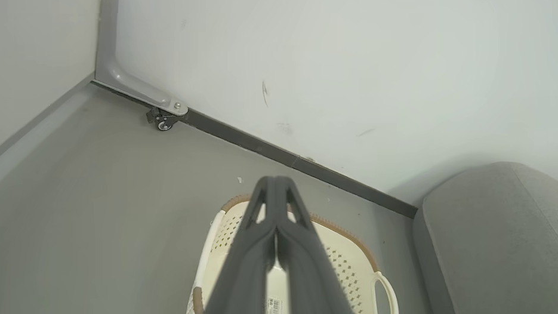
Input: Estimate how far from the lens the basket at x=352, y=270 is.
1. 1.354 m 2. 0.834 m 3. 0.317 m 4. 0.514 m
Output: 4
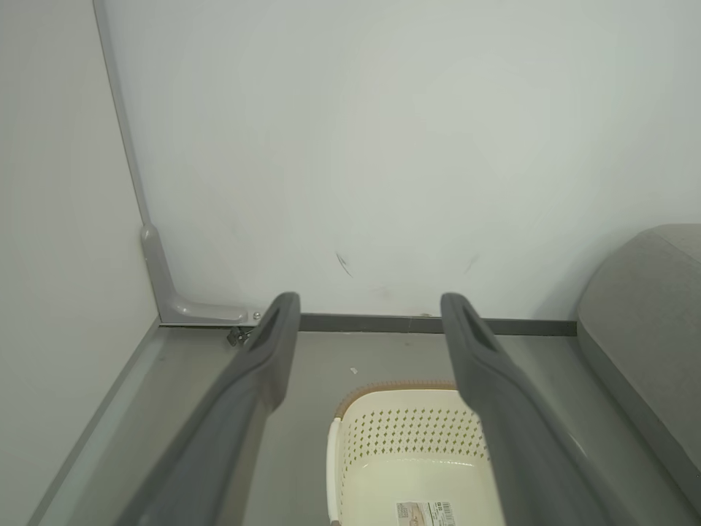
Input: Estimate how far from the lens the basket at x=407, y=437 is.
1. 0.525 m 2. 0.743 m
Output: 1
